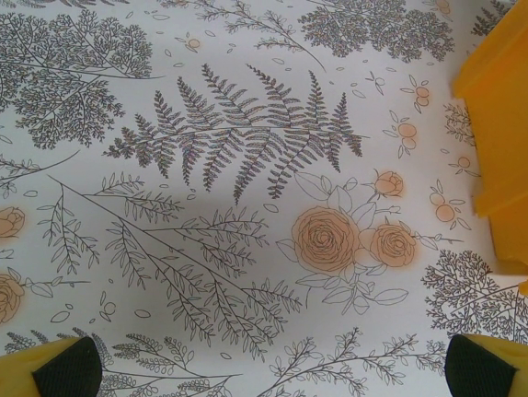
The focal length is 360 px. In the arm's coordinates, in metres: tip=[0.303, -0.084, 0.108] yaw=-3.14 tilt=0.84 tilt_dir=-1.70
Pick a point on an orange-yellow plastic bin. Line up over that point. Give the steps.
Orange-yellow plastic bin: pixel (506, 83)
Spot straight below the gripper: (244, 359)
Gap right in the image ≈ 0.152 m
Gap up in the image ≈ 0.152 m
Image right, in the arm's axes = (cos(yaw), sin(yaw)) = (cos(-3.14), sin(-3.14)) = (-1.000, -0.002)
Image up, in the arm's axes = (-sin(yaw), cos(yaw)) = (0.002, -1.000)
Move = gap right × image right + gap up × image up = 0.152 × (-1.000, -0.002) + 0.152 × (0.002, -1.000) = (-0.152, -0.152) m
Target = tip + move = (0.303, -0.084) + (-0.152, -0.152) = (0.151, -0.236) m
Distance to move = √((-0.152)² + (-0.152)²) = 0.215 m
Lined up already (within 0.02 m)? 0.215 ≥ 0.02, so no
